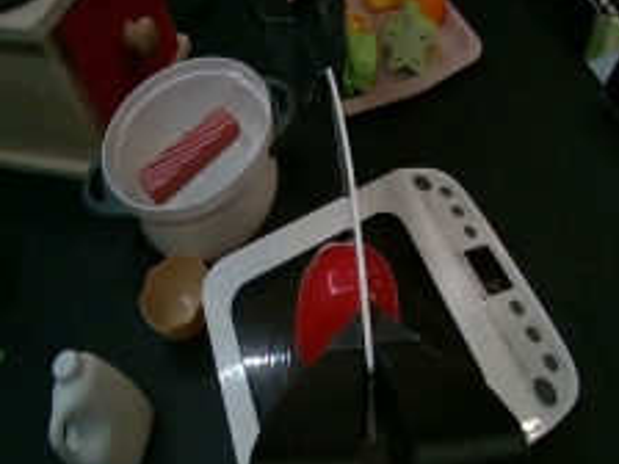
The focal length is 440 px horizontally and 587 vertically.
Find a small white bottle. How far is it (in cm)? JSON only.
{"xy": [98, 423], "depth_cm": 19.5}
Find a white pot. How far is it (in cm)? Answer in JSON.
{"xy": [222, 216], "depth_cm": 25.2}
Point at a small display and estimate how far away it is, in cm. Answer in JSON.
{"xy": [487, 269], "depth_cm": 23.3}
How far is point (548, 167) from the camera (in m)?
0.293
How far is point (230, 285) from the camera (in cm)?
24.0
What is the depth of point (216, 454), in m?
0.224
